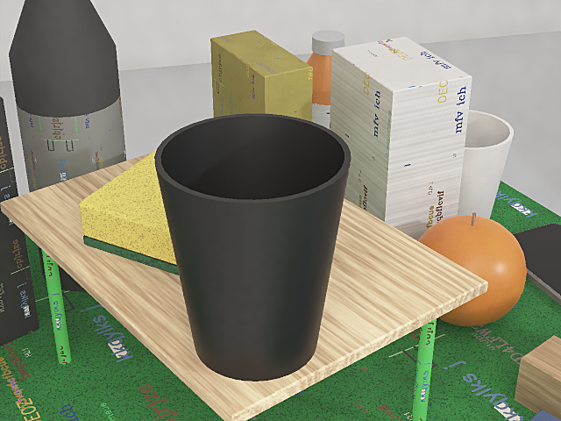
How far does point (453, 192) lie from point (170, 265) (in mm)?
278

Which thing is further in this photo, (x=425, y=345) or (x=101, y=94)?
(x=101, y=94)

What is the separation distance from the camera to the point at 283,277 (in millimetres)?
432

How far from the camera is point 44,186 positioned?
0.707m

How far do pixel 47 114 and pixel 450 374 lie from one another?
0.336m

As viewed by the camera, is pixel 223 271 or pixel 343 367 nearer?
pixel 223 271

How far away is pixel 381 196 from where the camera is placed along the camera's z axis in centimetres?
71.8

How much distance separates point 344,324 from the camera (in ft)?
1.672

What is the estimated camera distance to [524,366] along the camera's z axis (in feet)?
2.044

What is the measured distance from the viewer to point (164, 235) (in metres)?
0.539

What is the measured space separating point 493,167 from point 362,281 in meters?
0.278

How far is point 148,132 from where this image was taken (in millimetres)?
3054

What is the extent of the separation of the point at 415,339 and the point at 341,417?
0.101 meters

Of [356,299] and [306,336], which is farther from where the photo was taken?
[356,299]

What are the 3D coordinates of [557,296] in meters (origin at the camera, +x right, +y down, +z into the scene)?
(0.213, 0.066, 0.733)

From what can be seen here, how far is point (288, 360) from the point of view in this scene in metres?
0.467

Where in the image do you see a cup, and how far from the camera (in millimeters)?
(253, 246), 417 millimeters

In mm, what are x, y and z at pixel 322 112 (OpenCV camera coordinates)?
(38, -89, 866)
